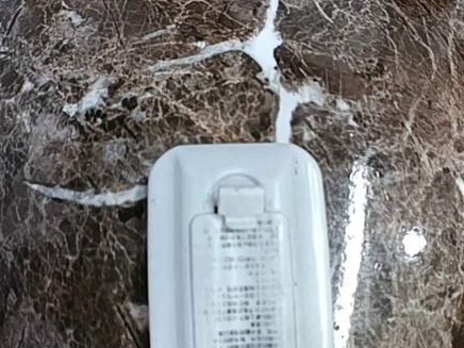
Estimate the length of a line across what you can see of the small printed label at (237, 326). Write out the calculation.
Real size ≈ 2.4 cm
Opposite edges: (194, 328), (294, 324)
Size in pixels = √((294 − 194)² + (328 − 324)²) = 100 px
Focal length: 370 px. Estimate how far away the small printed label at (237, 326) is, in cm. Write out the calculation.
Depth = focal length × real size / size in pixels = 370 × 2.4 / 100 = 8.9 cm
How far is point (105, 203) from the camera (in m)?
0.11
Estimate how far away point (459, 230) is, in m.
0.12
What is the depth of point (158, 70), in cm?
12.7
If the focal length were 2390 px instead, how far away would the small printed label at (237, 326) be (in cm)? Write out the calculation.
Depth = focal length × real size / size in pixels = 2390 × 2.4 / 100 = 57.4 cm
